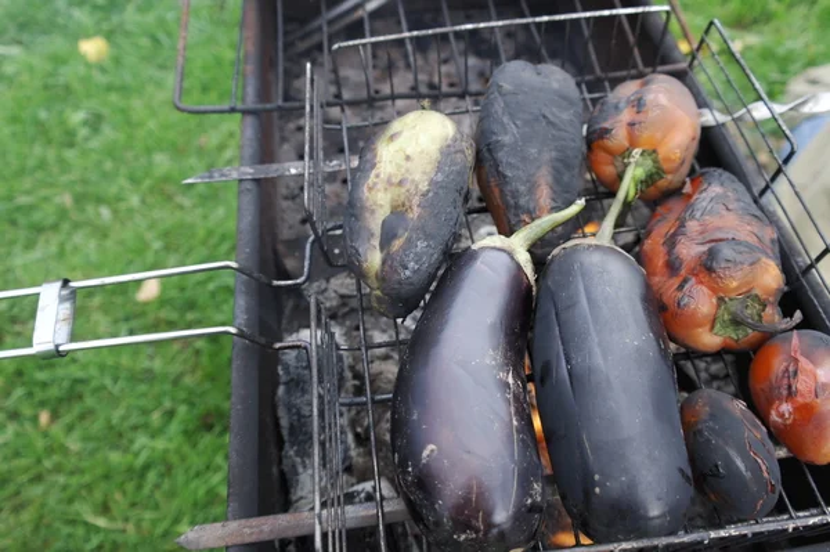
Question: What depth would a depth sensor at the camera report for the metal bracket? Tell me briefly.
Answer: Depth: 47.5 centimeters.

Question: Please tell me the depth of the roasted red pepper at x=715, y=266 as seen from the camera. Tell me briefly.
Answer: About 50.9 centimeters from the camera.

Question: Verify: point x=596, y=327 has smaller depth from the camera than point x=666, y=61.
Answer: yes

